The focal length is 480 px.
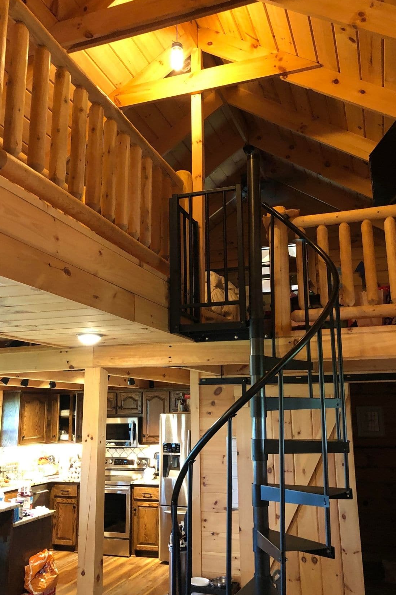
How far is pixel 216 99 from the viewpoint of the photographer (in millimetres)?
5052

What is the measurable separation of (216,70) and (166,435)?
16.0 feet

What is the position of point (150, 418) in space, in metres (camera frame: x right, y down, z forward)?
(-0.76, 1.95, 7.78)

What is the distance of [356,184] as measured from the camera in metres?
5.27

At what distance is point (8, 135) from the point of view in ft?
5.54

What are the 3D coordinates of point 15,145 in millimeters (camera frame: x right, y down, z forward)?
(-642, -535, 1696)

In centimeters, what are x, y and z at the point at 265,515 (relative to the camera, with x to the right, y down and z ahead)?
(37, 118, 264)

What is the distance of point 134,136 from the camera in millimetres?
2691

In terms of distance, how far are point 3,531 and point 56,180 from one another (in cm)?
374

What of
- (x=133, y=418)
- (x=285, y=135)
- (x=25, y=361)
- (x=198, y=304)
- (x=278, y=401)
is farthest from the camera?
(x=133, y=418)

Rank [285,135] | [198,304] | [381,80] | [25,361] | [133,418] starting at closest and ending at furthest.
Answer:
[198,304], [381,80], [25,361], [285,135], [133,418]

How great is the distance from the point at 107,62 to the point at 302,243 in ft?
8.57

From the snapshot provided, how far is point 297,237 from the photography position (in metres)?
4.14

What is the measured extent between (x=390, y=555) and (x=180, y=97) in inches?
238

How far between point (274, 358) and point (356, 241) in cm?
413

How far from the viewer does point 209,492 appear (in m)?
5.32

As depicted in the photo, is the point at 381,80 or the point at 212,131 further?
the point at 212,131

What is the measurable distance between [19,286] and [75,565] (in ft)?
19.8

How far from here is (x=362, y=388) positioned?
6.70 metres

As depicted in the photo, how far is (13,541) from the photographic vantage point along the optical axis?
4.42 meters

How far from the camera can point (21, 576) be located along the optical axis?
4.47 metres

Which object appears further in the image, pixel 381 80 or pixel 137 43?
pixel 137 43

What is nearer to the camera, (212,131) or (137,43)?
(137,43)
